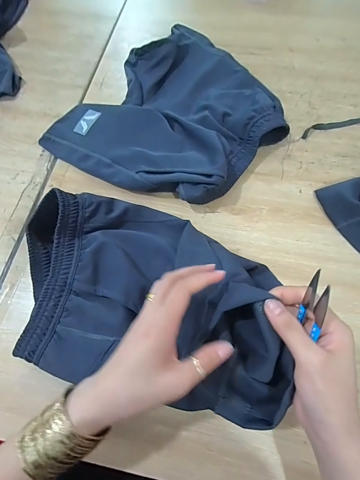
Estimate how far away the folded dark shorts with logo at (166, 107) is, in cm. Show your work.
Endpoints: (100, 179), (231, 54)
Physical size ≈ 32.5 cm
Apparent size = √((231 - 100)² + (179 - 54)²) = 181 px
Focal length ≈ 270 px
Distance = focal length · physical size / apparent size = 270 · 32.5 / 181 = 48.5 cm
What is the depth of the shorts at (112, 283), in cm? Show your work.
Endpoints: (31, 285), (291, 354)
Physical size ≈ 31.0 cm
Apparent size = √((291 - 31)² + (354 - 285)²) = 269 px
Distance = focal length · physical size / apparent size = 270 · 31.0 / 269 = 31.1 cm
